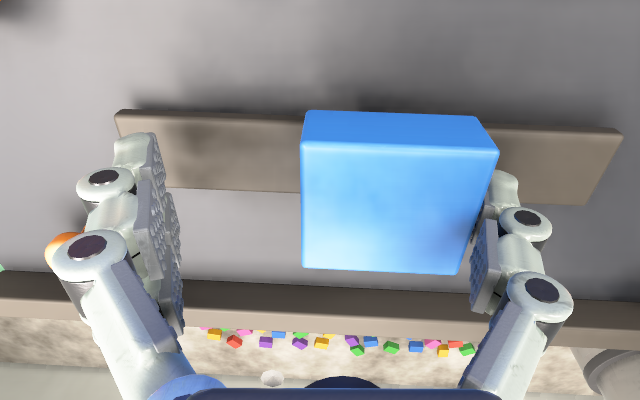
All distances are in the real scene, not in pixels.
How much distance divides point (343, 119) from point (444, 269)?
0.067m

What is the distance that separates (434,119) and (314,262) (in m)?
0.067

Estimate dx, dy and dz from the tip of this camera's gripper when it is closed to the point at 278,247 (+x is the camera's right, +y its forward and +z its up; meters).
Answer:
(-0.024, 0.059, -0.032)

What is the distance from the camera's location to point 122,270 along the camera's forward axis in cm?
7.9

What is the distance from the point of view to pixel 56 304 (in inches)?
8.21

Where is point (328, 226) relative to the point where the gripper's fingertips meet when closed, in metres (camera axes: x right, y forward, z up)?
(0.002, -0.017, -0.015)

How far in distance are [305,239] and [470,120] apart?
0.070 m

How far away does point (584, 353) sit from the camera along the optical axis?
0.641m

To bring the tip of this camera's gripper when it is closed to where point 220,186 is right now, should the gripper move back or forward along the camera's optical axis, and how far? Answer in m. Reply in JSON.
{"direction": "forward", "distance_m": 0.018}

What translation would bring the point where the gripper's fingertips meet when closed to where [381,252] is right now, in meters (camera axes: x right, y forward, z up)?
(0.021, -0.010, -0.025)

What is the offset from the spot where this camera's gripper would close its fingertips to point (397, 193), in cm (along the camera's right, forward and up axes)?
(2.4, -2.6, -0.4)

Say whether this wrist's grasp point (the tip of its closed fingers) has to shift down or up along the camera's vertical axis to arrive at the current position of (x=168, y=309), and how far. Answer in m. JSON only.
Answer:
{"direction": "down", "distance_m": 0.037}

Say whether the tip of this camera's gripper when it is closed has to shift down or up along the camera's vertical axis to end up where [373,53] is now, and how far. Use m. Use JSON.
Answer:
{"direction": "up", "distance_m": 0.050}

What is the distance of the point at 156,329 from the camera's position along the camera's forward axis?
6.8cm

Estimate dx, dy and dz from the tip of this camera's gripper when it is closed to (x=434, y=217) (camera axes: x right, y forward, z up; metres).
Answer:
(0.037, -0.021, -0.011)

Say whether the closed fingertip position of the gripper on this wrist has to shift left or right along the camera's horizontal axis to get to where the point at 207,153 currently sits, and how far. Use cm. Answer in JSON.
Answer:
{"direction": "left", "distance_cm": 4.8}

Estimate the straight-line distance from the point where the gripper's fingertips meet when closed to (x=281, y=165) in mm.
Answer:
22

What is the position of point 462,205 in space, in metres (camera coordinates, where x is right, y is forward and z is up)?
(0.046, 0.121, -0.002)

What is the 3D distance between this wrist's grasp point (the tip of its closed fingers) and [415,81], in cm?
5.5

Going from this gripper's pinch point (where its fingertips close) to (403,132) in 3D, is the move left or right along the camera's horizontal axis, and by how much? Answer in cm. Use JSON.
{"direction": "right", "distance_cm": 2.5}
